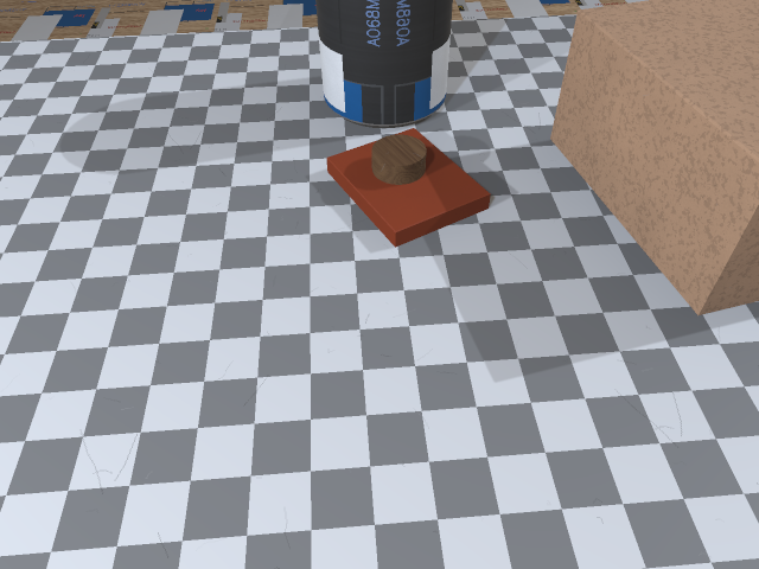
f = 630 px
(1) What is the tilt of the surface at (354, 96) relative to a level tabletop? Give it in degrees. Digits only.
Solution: 90
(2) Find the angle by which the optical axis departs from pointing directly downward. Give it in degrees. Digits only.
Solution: 44
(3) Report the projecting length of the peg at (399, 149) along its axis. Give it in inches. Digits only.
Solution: 0.4
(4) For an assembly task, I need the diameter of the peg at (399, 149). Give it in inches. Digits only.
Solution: 1.1
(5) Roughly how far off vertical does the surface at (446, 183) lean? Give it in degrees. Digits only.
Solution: 90
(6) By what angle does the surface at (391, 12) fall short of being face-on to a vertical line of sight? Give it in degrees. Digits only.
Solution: 90
